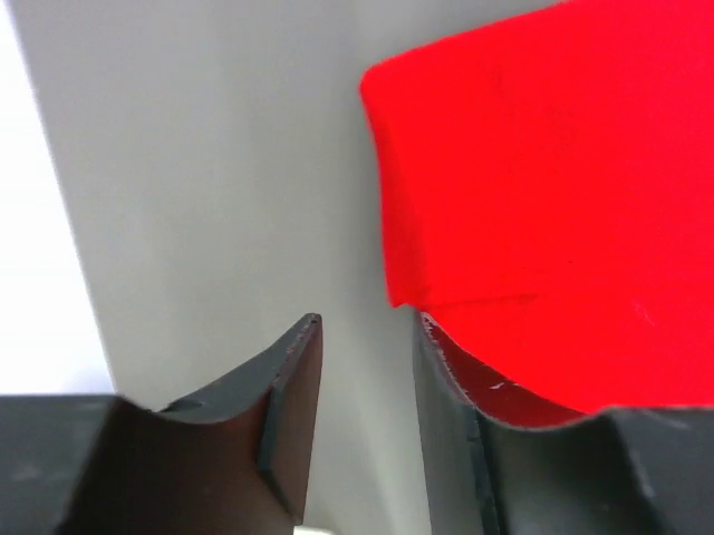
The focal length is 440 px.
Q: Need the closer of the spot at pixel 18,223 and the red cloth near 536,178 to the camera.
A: red cloth near 536,178
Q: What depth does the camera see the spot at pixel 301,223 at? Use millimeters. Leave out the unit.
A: 214
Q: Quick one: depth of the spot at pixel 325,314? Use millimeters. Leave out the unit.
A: 216
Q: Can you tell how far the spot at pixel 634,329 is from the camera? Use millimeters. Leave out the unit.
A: 162
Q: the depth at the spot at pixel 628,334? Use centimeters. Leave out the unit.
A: 16.3
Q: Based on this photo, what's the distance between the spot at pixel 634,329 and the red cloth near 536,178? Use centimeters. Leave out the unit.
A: 6.8
